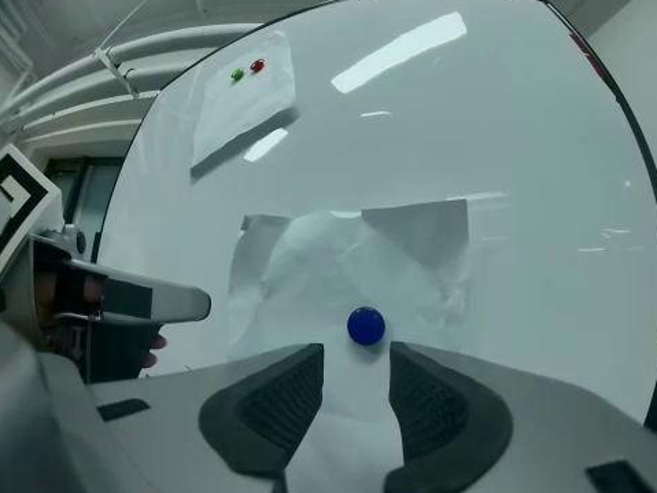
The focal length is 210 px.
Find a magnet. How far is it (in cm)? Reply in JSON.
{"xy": [366, 328], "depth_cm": 15.0}
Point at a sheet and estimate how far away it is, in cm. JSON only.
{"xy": [372, 249], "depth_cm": 16.8}
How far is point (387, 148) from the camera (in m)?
0.187
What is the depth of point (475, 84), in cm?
17.9
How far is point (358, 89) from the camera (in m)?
0.215
